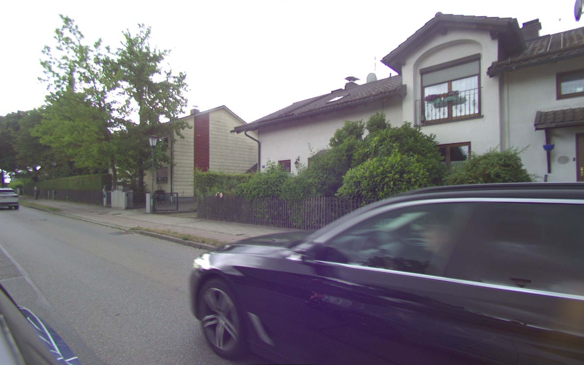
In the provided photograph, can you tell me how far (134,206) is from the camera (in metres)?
21.3

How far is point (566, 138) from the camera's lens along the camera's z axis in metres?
8.62

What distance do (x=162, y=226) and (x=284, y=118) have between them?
7.39m

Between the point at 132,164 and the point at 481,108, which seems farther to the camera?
the point at 132,164

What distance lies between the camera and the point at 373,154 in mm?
8641

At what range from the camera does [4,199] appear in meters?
19.5

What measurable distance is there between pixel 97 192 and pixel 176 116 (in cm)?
862

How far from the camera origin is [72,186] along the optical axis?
2769 centimetres

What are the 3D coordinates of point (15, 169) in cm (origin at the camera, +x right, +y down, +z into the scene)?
(-3699, -157, 4133)

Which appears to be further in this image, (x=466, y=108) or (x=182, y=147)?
(x=182, y=147)

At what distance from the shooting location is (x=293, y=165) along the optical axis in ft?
51.7

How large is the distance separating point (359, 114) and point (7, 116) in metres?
57.4

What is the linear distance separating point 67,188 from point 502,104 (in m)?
33.9

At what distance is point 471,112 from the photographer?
1044 centimetres

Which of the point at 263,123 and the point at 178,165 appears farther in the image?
the point at 178,165

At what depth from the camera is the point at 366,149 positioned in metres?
8.88

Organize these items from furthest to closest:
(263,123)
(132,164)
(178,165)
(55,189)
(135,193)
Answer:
(55,189)
(178,165)
(135,193)
(132,164)
(263,123)

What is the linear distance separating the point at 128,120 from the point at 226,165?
877cm

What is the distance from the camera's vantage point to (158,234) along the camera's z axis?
9.17 metres

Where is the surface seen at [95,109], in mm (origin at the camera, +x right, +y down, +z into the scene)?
(-13154, -4790, 20856)

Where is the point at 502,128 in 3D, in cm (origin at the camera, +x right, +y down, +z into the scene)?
(675, -161, 952)

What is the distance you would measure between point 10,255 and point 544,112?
14208 mm

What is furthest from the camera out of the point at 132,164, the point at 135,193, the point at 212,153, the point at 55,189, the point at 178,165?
the point at 55,189
